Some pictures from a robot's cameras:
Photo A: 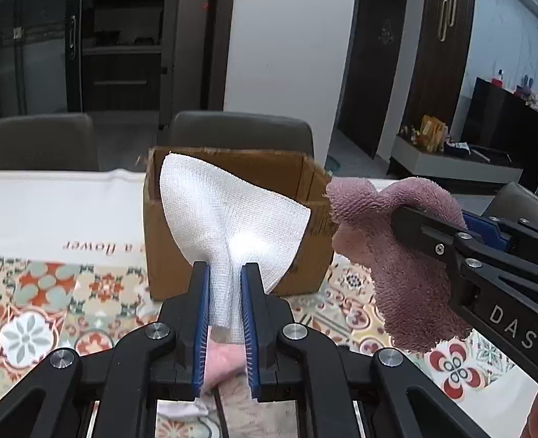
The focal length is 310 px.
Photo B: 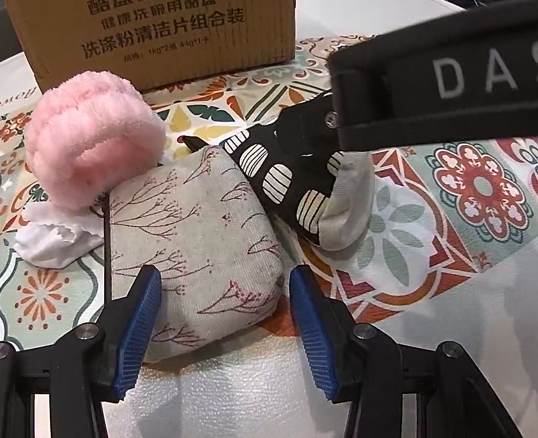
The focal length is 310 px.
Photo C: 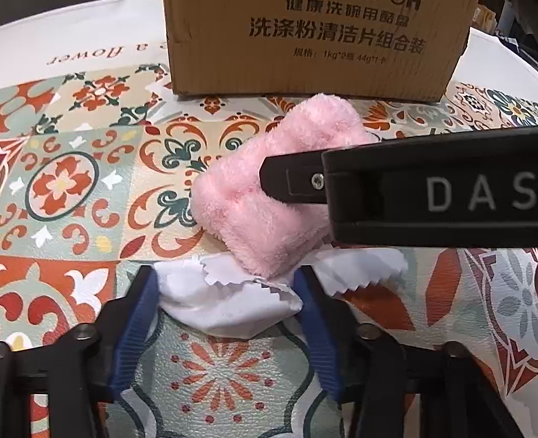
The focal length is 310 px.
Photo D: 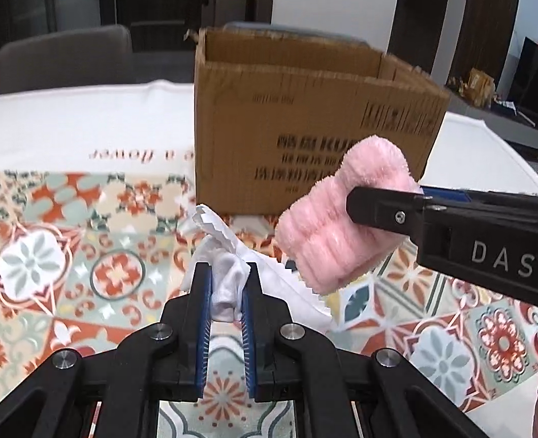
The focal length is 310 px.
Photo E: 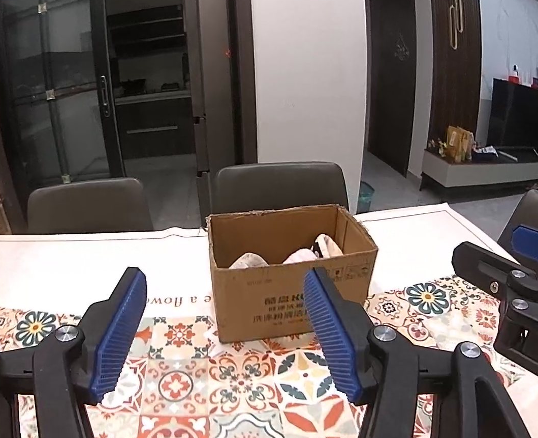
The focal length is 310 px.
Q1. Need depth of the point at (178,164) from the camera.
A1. Maybe 328.4 centimeters.

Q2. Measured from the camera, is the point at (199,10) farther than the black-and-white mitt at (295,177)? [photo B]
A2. yes

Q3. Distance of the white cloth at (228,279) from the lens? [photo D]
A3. About 11.9 centimeters.

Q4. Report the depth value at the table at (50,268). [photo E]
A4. It's roughly 57.5 centimeters from the lens.

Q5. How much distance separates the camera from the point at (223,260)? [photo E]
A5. Its depth is about 54.4 centimeters.

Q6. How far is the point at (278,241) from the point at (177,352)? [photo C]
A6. Around 5.9 centimeters, point to point.

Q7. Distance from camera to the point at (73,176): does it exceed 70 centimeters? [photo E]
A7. yes

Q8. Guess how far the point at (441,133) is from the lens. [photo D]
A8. I'd estimate 55.3 centimeters.

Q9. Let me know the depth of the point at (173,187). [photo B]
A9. Somewhere near 15.3 centimeters.

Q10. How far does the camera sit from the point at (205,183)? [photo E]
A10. The point at (205,183) sits about 187.2 centimeters away.

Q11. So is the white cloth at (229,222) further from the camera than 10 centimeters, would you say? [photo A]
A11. yes

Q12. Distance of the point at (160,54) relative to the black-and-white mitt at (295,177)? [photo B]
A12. roughly 17.4 centimeters

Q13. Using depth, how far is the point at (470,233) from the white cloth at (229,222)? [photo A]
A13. Roughly 11.4 centimeters in a straight line.

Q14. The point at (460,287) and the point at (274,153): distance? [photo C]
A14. Just about 12.1 centimeters.

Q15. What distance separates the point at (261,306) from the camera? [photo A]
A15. It's roughly 9.3 centimeters from the lens.

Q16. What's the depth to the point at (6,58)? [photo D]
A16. The point at (6,58) sits about 45.2 centimeters away.

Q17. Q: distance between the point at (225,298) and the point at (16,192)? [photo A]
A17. Around 63.6 centimeters, point to point.

